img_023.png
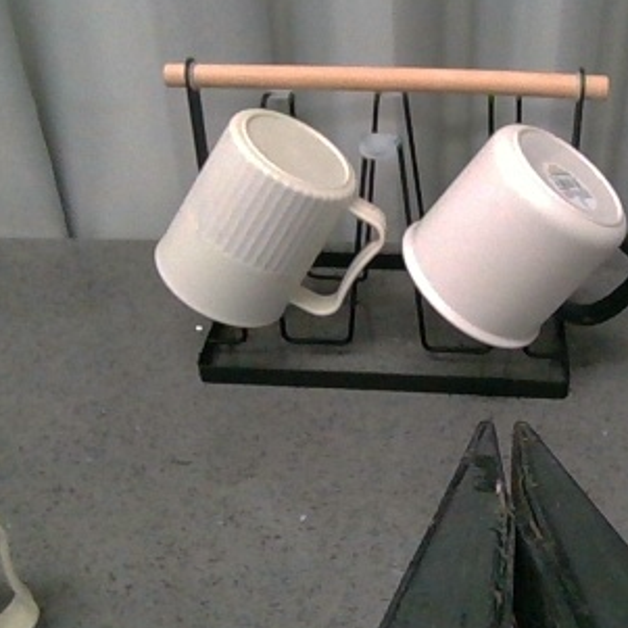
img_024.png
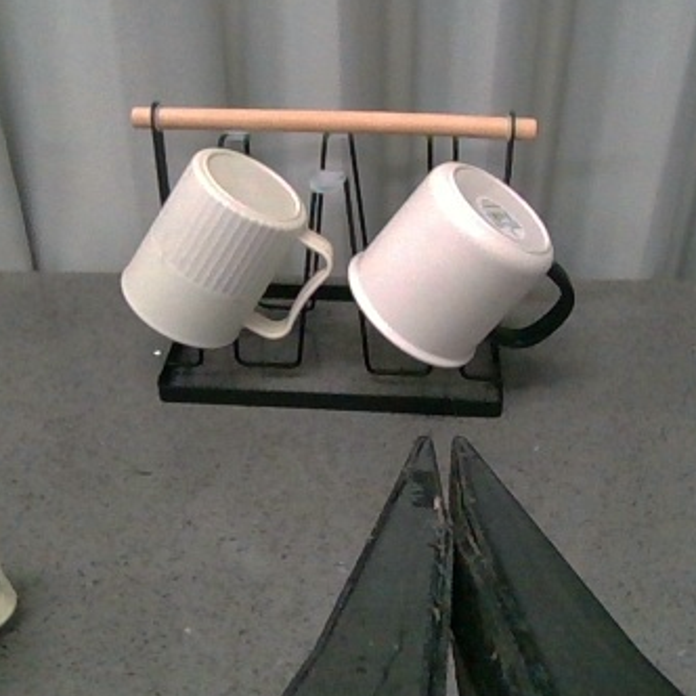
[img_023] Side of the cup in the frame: right.
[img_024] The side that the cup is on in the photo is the right.
